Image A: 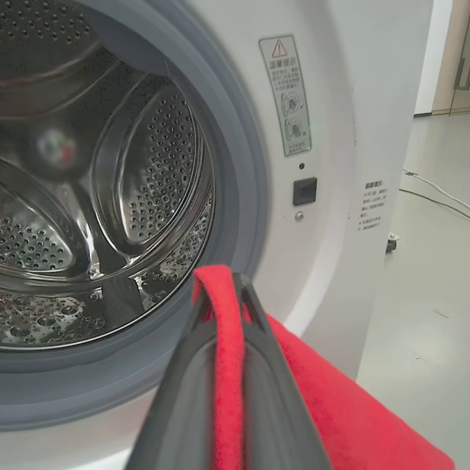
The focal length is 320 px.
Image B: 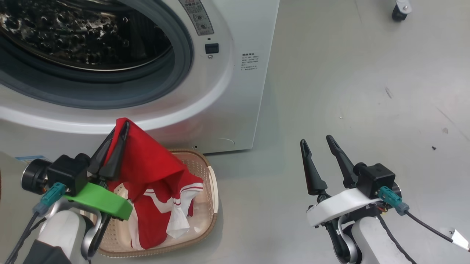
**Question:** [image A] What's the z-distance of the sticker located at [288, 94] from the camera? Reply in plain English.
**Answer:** From where the picture was taken, the sticker located at [288, 94] is about 7.9 inches away.

